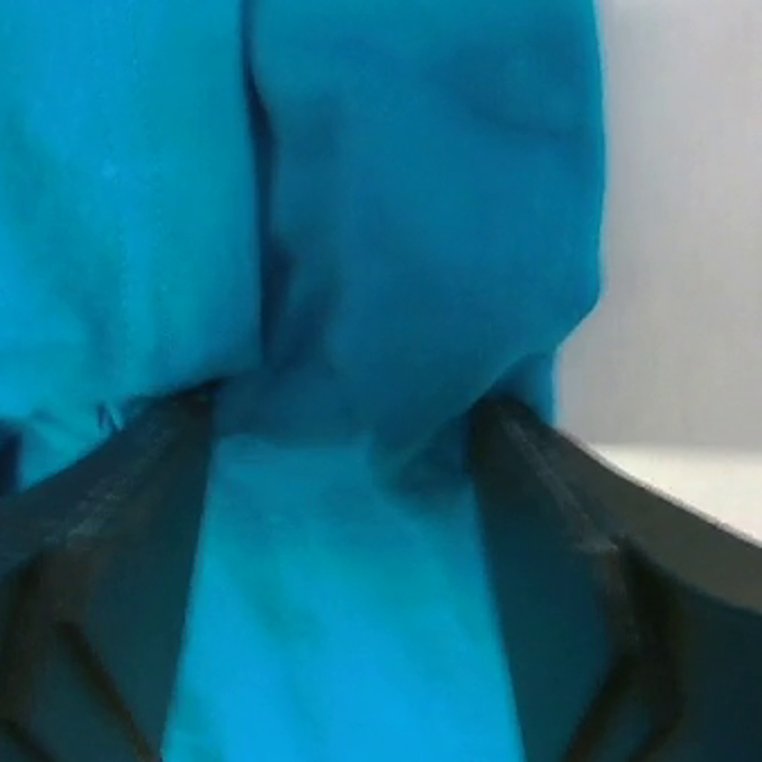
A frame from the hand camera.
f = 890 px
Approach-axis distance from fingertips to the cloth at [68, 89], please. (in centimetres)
2.0 cm
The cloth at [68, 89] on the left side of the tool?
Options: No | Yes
Yes
